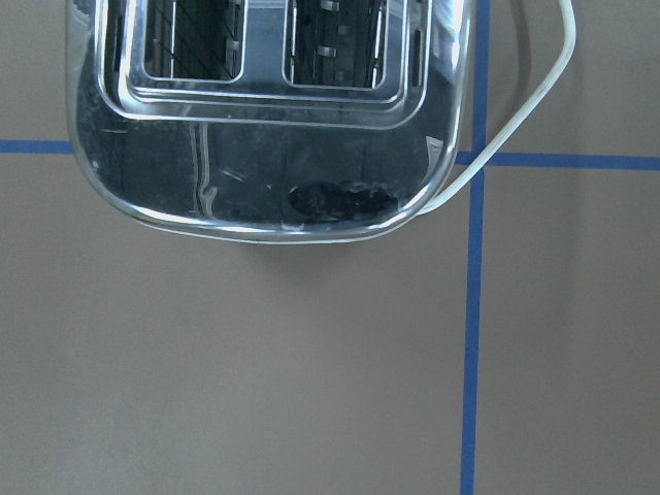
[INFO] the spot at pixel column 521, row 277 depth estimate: 14.1 inches
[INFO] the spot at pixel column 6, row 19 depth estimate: 14.4 inches
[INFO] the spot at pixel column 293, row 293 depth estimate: 14.3 inches
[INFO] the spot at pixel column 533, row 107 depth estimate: 13.4 inches
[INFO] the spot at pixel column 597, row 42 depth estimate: 13.9 inches
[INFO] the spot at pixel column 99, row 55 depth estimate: 7.1 inches
